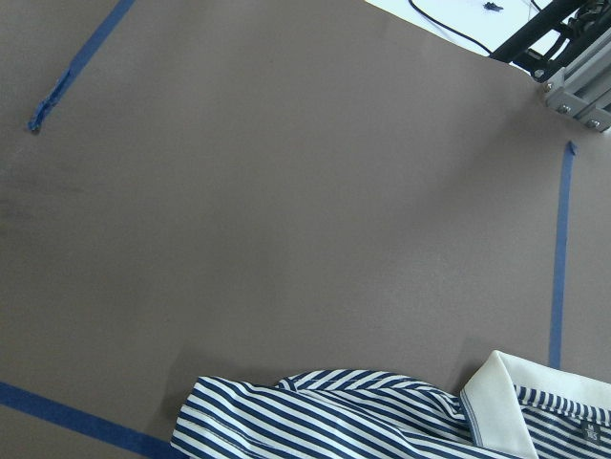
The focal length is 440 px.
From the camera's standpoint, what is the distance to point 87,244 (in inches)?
10.76

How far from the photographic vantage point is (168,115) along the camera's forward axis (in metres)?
0.321

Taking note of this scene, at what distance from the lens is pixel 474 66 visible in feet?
1.391

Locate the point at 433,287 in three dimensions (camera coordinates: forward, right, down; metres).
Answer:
(0.323, 0.093, 0.040)

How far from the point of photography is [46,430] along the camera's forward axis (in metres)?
0.232

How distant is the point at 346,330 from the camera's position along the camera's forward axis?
0.967 ft

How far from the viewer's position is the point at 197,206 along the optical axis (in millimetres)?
301

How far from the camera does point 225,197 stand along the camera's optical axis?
308 mm

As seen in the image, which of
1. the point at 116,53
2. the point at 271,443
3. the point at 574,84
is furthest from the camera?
the point at 574,84

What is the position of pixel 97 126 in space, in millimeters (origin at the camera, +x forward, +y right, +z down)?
(304, -143, -72)

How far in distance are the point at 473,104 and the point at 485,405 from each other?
0.260 meters

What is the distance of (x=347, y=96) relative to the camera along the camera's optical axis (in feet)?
1.215

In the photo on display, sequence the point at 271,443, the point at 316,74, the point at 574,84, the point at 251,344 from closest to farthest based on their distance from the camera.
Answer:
1. the point at 271,443
2. the point at 251,344
3. the point at 316,74
4. the point at 574,84

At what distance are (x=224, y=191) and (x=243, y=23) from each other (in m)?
0.159

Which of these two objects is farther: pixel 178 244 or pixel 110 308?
pixel 178 244

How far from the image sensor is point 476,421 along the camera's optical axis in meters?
0.278

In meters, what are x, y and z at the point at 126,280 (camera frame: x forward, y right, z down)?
(0.271, -0.110, 0.030)

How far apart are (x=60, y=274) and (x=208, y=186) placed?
10.6 centimetres

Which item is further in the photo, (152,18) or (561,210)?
(561,210)

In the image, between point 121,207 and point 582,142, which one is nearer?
point 121,207

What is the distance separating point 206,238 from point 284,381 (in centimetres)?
10.4

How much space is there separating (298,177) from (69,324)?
0.177 metres

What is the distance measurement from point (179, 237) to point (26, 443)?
5.39 inches
